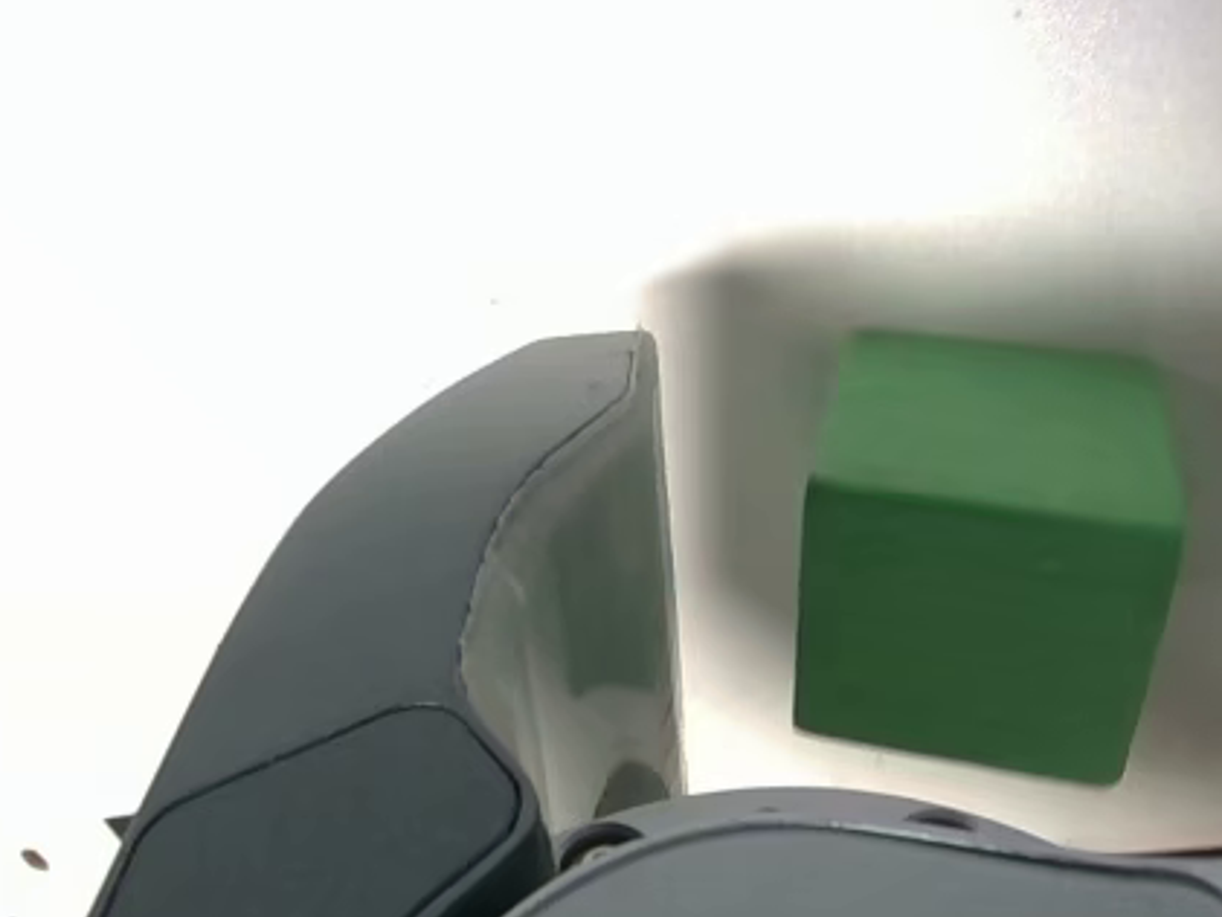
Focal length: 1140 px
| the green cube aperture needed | 3.9 centimeters |
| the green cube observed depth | 12.4 centimeters |
